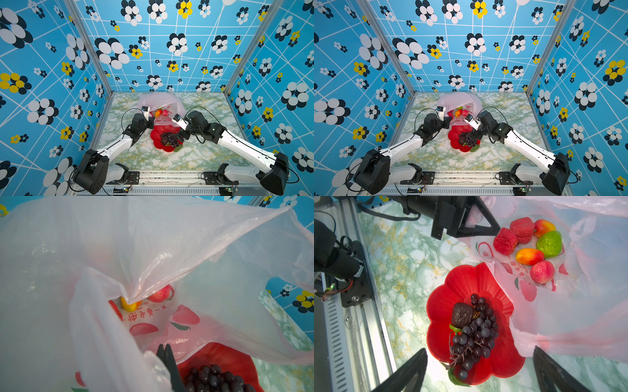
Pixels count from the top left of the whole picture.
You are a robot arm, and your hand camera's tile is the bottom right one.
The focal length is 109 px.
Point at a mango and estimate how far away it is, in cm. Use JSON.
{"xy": [530, 256], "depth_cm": 31.5}
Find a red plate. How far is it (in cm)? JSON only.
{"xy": [460, 281], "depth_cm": 29.9}
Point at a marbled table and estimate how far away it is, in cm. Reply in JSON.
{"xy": [402, 264], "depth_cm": 33.8}
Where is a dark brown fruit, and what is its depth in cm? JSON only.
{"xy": [461, 317], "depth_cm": 24.3}
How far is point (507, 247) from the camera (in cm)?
31.5
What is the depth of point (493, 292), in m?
0.314
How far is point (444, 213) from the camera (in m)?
0.126
